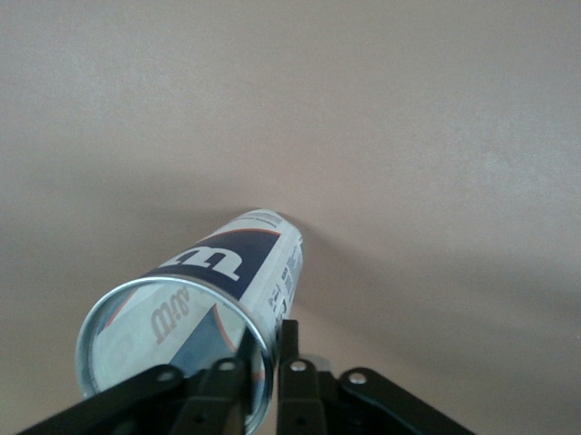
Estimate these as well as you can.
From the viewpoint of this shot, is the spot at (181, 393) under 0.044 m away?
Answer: Nope
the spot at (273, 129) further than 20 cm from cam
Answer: Yep
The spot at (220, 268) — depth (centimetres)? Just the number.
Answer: 14.5
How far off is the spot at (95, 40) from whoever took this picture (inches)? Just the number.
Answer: 12.5
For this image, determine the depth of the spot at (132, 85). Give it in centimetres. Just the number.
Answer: 32.0
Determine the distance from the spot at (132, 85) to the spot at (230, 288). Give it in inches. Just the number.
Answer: 10.6
